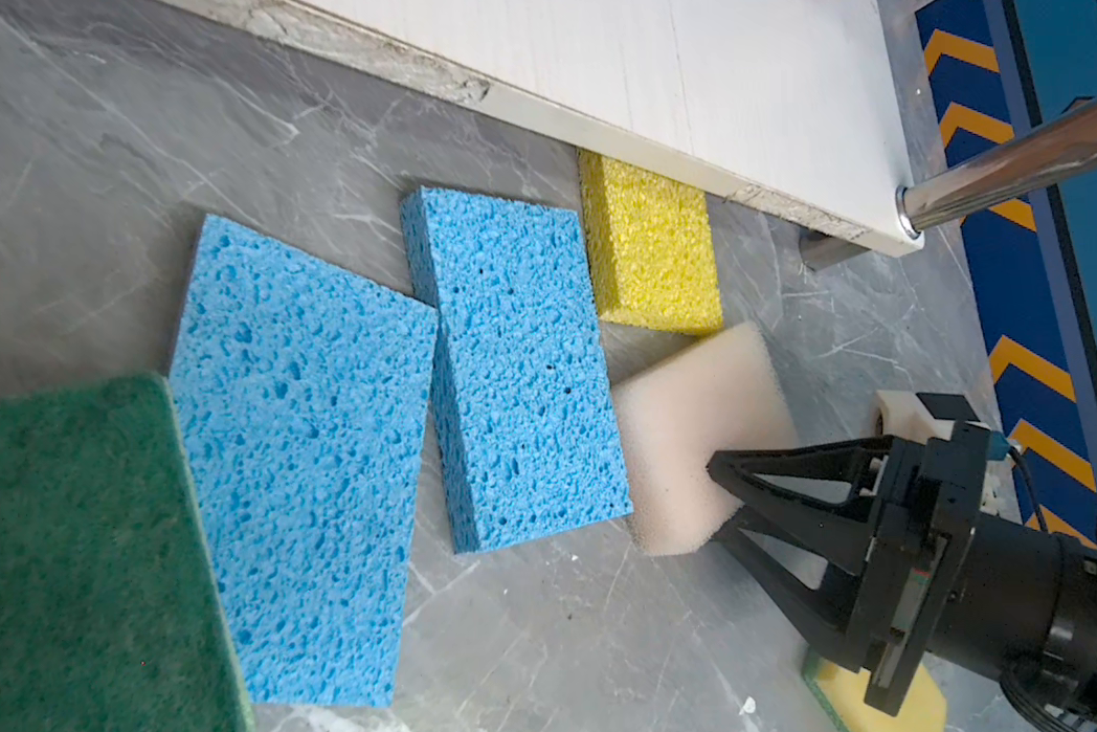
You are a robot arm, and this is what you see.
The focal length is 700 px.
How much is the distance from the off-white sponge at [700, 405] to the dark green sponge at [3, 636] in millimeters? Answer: ~247 millimeters
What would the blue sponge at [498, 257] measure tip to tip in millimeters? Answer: ~119 millimeters
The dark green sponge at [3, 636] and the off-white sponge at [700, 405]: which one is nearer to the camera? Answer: the dark green sponge
